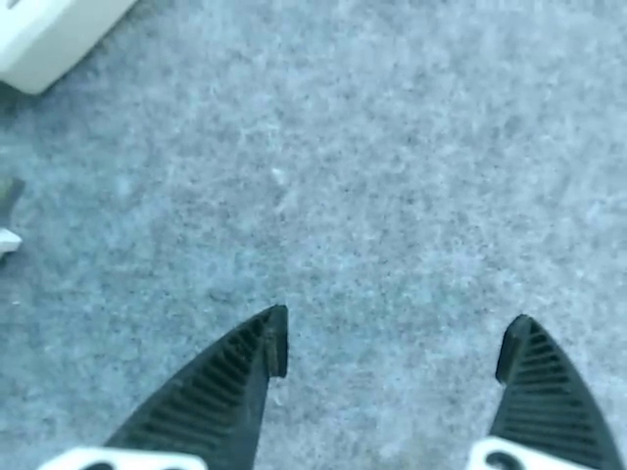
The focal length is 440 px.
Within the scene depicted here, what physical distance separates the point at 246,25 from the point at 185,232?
6.1cm

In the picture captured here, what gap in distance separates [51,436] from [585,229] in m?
0.166

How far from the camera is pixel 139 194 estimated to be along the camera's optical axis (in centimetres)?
12.5

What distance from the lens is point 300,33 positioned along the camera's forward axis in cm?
12.7

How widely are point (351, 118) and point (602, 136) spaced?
2.98 inches

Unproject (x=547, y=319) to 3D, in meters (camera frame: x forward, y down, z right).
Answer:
(0.132, 0.025, 0.066)

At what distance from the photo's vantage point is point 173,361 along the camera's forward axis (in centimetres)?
12.7

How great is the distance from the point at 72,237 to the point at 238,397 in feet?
0.233

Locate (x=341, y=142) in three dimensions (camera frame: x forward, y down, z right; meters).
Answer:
(0.128, -0.027, 0.005)

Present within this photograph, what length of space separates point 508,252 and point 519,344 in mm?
37

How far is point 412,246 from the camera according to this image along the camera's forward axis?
13.0 cm

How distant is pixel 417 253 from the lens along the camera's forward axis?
0.427ft

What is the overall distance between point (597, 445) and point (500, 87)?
0.097 metres

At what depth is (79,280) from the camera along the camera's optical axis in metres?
0.125

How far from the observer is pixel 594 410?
8.5 centimetres

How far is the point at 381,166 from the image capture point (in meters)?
0.129

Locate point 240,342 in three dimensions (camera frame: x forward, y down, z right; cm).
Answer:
(10.6, 2.6, -2.0)

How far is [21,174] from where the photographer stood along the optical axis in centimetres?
12.4
